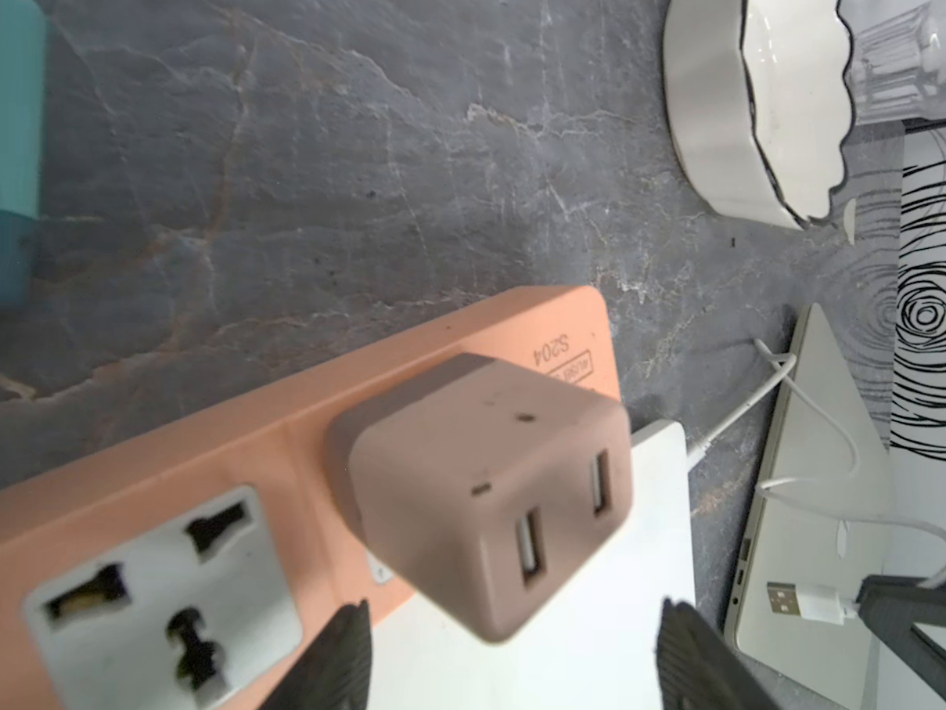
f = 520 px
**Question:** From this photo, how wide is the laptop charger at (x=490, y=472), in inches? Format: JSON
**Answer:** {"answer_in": 1.8}

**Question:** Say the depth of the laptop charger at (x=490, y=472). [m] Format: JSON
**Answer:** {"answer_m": 0.078}

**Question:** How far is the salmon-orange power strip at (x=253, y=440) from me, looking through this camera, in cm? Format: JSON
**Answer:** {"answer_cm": 9.7}

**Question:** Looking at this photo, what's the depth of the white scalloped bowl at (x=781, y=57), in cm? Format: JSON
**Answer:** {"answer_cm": 29.6}

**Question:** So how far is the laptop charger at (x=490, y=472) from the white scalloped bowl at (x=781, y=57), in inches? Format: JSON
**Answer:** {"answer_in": 12.4}

